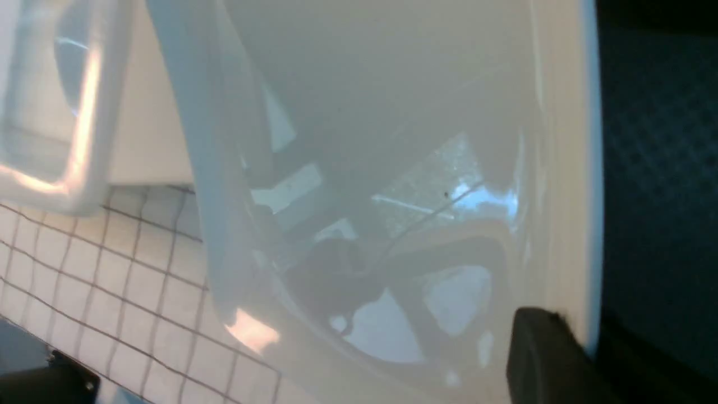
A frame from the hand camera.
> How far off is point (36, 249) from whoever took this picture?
It's roughly 0.562 metres from the lens.
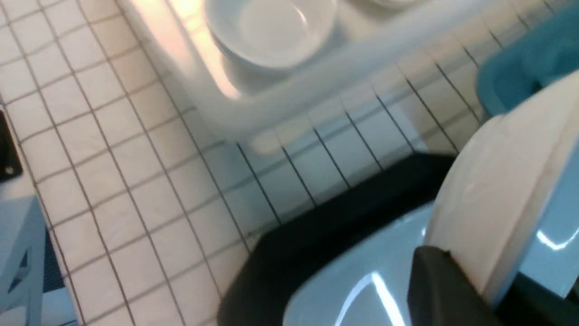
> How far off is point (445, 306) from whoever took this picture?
It's roughly 0.076 metres from the lens.
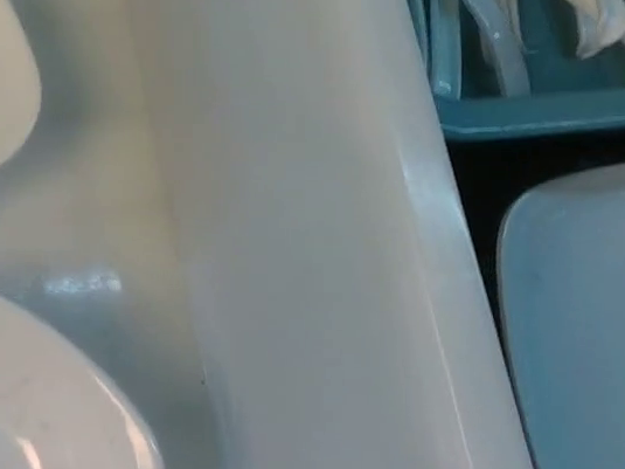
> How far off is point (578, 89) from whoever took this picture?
It's roughly 0.510 metres from the lens.
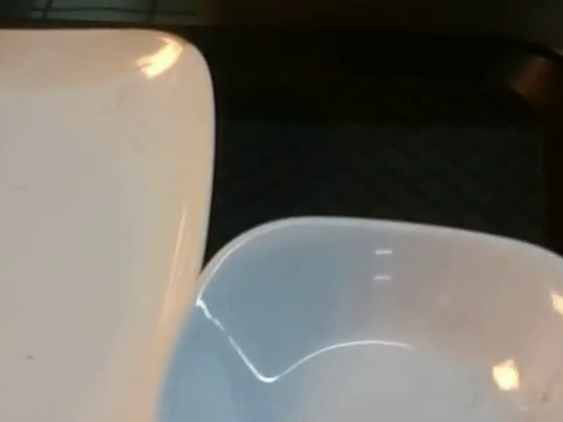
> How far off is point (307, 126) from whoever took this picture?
It's roughly 0.441 metres from the lens.
